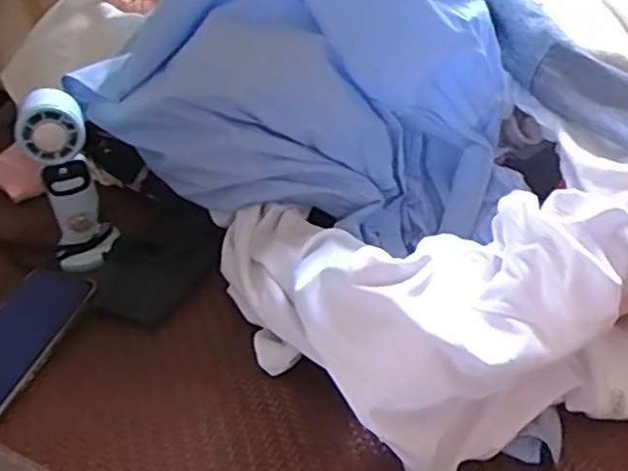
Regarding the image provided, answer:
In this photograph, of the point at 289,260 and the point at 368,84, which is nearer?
the point at 289,260

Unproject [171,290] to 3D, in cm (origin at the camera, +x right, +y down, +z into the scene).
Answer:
(-13.3, 5.1, 61.4)

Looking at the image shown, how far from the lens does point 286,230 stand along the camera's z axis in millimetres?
628

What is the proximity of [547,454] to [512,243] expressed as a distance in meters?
0.151

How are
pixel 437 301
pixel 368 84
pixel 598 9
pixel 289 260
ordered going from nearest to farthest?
pixel 437 301
pixel 289 260
pixel 368 84
pixel 598 9

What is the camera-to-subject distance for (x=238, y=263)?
59.4cm

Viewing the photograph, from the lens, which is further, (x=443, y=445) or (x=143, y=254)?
(x=143, y=254)

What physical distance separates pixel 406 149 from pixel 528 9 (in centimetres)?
18.1

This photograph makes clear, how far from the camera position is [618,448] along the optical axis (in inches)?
18.87

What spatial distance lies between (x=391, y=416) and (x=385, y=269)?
0.093 metres

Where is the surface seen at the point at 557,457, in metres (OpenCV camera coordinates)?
(0.170, 0.156, 0.470)

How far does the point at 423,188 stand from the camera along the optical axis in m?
0.652

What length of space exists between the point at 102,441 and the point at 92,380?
0.056 metres

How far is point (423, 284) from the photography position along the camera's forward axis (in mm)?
433

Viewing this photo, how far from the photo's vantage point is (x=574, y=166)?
21.58 inches

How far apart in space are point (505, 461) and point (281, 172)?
32.3 cm

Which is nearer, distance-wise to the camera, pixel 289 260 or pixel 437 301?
pixel 437 301

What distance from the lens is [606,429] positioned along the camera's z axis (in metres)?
0.488

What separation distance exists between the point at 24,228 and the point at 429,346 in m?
0.496

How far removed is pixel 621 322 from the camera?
525mm

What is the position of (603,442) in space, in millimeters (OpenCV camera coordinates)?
(207, 148, 482)

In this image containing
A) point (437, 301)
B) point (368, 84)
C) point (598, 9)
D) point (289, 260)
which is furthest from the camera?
point (598, 9)

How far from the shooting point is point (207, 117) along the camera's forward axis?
0.623 metres
